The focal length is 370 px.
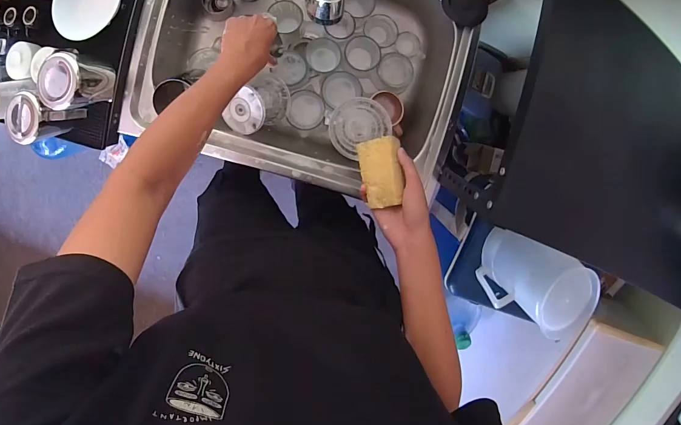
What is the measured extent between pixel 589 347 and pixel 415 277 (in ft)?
2.387

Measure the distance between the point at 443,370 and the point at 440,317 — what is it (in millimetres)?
73

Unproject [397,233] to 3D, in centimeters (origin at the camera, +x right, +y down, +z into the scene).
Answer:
(8.5, 3.0, 54.3)

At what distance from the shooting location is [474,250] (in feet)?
2.531

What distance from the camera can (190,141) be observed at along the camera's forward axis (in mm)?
374

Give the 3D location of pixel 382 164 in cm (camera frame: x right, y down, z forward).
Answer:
(6.5, -7.2, 55.9)

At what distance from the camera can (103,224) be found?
26.0 cm

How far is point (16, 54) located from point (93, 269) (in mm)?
621

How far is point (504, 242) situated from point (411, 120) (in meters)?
0.319

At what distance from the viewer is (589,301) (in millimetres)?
553

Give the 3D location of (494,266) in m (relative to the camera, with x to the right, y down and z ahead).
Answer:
(0.324, 0.107, 0.719)

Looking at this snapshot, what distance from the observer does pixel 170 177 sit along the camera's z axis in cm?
35.0

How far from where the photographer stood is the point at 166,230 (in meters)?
1.590

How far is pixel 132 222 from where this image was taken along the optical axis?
284 mm

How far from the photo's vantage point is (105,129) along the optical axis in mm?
608

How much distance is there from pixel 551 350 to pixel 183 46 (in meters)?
1.297

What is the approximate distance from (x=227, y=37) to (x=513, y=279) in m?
0.640

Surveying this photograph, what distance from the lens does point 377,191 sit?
1.879ft
